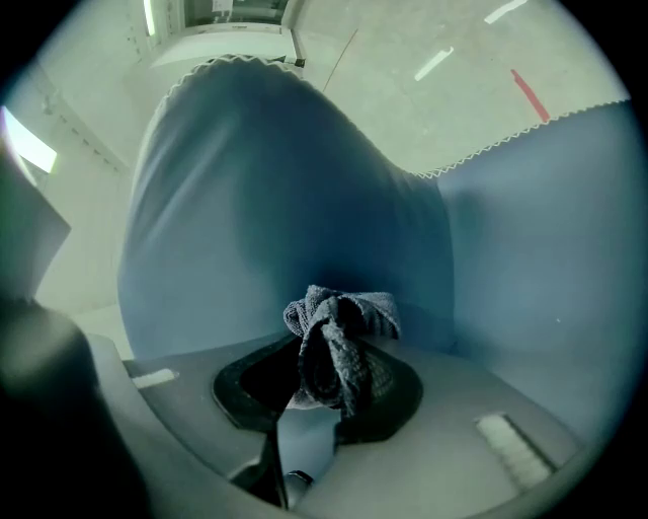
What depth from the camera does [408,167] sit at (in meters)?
0.56

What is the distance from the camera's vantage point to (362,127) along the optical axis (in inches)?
29.40

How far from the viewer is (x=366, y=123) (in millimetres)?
713

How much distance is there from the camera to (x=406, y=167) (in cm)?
56.9

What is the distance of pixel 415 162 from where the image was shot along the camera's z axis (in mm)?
523

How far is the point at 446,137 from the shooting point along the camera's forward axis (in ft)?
1.23

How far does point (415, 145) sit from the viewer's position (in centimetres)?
49.8

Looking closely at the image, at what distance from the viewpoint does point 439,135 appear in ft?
1.29

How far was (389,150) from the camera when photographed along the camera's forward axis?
2.062ft
